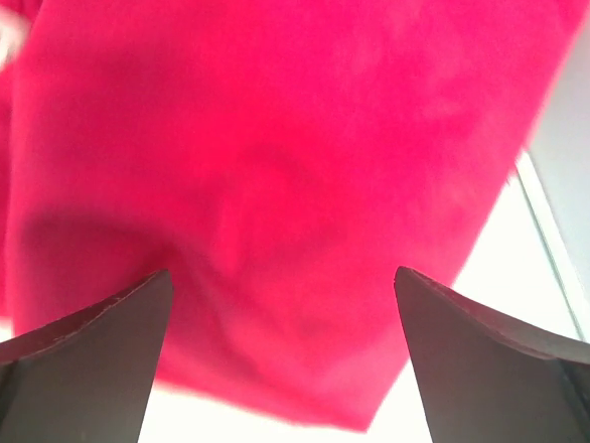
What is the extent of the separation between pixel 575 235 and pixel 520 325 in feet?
0.651

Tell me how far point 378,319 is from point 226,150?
4.25 inches

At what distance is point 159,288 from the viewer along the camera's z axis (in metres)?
0.134

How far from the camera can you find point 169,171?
0.147m

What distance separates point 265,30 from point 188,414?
184 millimetres

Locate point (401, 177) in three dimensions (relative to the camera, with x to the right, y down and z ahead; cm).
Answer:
(4.8, -2.0, 17.9)

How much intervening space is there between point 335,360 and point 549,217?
0.164 m

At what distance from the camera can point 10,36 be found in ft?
0.445

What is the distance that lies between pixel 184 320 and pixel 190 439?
8.3 cm

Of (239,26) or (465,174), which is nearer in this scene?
(239,26)

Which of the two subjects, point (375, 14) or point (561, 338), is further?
point (375, 14)

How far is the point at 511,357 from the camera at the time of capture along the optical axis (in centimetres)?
7.3

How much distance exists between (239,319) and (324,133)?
3.50 inches

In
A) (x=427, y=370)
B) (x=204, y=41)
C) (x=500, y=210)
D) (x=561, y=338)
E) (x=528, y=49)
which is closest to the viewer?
(x=561, y=338)

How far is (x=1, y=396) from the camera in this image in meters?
0.060

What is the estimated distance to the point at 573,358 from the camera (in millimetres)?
63

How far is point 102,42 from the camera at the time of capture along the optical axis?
0.423ft

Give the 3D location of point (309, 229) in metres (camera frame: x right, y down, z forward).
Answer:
(0.006, 0.003, 0.176)

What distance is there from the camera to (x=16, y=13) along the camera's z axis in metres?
0.134

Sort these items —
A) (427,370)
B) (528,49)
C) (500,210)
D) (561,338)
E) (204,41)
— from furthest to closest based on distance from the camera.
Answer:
(500,210) → (528,49) → (204,41) → (427,370) → (561,338)

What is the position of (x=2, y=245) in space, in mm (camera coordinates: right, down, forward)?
(-117, 10, 153)

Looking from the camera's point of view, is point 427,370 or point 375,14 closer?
point 427,370

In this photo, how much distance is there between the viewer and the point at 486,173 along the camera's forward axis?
0.184m
